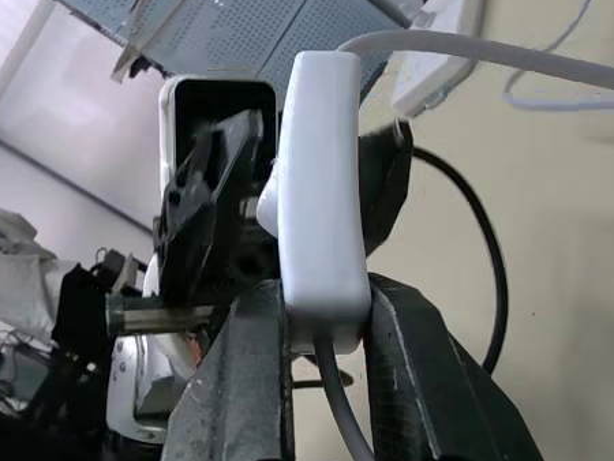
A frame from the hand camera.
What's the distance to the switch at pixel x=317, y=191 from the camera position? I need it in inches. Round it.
4 inches from the camera.
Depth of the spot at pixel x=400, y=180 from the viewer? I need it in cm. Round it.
Estimated at 13 centimeters.
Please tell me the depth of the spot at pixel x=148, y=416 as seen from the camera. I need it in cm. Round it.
I'd estimate 27 centimeters.
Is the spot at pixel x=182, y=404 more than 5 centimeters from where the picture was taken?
Yep.
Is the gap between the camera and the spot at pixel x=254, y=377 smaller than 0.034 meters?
Nope.
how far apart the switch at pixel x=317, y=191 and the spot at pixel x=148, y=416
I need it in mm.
About 224 millimeters.
